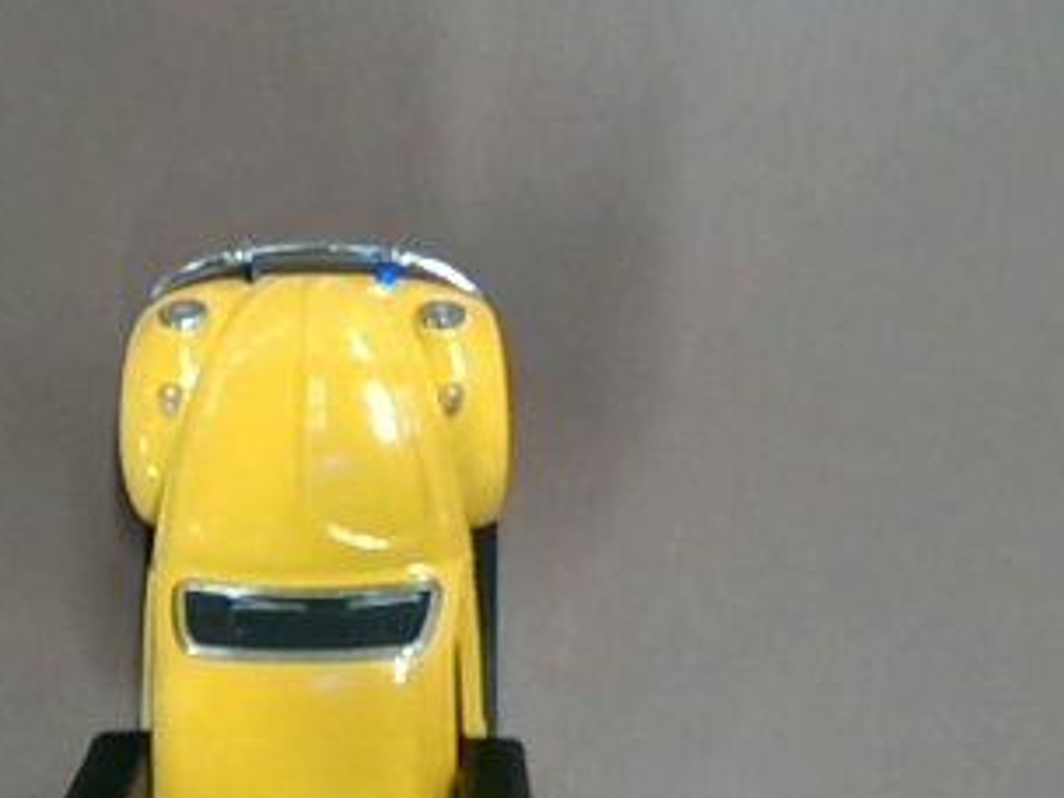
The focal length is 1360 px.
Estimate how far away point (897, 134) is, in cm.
17.7
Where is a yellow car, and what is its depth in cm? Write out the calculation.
Position in the image: (313, 386)
Edges: (145, 680), (491, 680)
Apparent size = 491 − 145 = 346 px
Actual size ≈ 3.9 cm
Distance = focal length × actual size ÷ apparent size = 1360 × 3.9 ÷ 346 = 15.3 cm
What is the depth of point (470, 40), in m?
0.176
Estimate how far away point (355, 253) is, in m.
0.175
